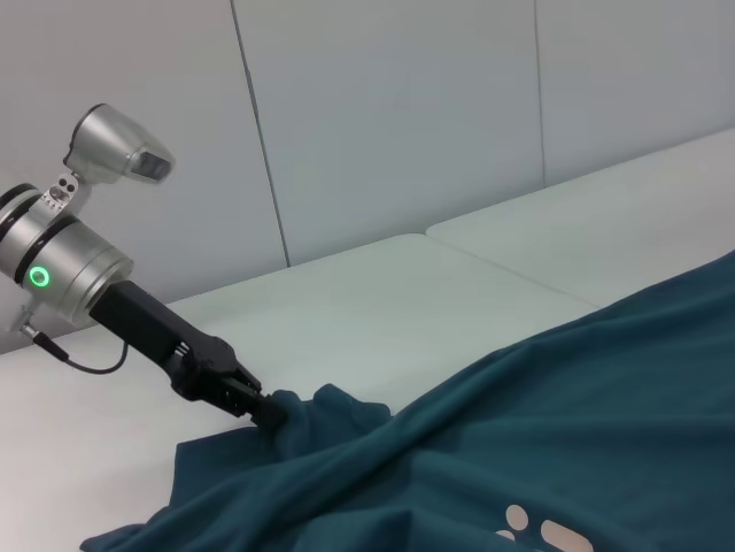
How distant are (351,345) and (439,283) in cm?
14.8

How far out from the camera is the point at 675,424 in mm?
433

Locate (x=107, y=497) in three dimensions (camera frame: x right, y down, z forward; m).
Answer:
(-0.187, 0.153, 0.491)

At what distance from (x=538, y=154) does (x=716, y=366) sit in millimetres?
554

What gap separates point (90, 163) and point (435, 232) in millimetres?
495

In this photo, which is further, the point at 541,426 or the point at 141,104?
the point at 141,104

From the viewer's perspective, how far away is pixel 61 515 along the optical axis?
18.86 inches

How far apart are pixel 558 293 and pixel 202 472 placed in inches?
14.31

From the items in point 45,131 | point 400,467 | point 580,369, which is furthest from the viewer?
point 45,131

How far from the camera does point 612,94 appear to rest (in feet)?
3.31

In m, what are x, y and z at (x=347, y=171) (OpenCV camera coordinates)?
(-0.035, -0.136, 0.888)

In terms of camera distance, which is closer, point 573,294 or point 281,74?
point 573,294

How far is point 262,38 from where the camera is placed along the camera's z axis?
2.604 ft

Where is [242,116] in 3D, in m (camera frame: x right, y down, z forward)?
(-0.154, -0.189, 0.814)

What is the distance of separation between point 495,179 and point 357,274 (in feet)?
0.94

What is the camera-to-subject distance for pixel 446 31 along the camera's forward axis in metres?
0.88

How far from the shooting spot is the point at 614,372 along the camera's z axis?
50.7cm

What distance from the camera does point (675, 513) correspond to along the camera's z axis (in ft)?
1.21

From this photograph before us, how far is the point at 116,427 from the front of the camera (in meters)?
0.58

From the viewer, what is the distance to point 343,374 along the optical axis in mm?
591

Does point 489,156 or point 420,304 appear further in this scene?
point 489,156

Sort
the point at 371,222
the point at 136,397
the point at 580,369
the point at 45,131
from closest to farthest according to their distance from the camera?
the point at 580,369
the point at 136,397
the point at 45,131
the point at 371,222

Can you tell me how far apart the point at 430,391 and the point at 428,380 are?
0.05 m
